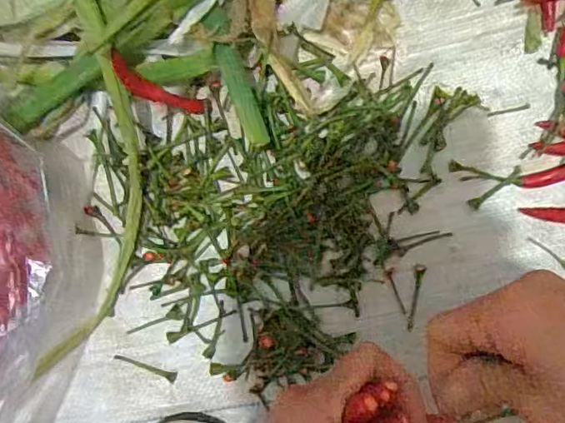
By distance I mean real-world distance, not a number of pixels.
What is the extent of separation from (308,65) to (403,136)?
0.078 m

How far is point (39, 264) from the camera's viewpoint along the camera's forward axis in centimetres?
34.5

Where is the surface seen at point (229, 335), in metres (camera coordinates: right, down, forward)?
(-0.038, 0.089, 0.413)

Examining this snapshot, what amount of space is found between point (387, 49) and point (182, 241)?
19.0 centimetres

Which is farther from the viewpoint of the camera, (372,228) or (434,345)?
(372,228)

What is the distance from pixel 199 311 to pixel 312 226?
0.340 feet

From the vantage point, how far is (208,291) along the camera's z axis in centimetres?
40.9

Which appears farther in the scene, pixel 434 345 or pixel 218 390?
pixel 218 390

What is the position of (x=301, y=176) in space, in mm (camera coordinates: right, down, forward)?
(12, -23, 382)

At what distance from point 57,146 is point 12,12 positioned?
92mm

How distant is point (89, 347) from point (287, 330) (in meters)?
0.150

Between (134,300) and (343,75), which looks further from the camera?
(134,300)

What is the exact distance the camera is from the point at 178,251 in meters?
0.407

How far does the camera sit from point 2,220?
33.2cm

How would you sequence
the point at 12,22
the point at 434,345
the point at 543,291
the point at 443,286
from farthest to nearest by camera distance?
the point at 443,286
the point at 12,22
the point at 434,345
the point at 543,291

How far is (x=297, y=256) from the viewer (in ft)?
1.292

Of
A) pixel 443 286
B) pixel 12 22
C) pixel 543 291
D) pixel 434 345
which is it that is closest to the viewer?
pixel 543 291

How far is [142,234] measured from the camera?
0.403 meters

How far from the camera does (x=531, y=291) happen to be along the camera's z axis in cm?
22.8

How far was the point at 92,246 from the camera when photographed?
16.10 inches

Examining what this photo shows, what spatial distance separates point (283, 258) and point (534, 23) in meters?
0.221

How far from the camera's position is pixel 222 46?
336mm

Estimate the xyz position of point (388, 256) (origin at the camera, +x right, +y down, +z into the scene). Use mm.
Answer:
(73, 30, 392)
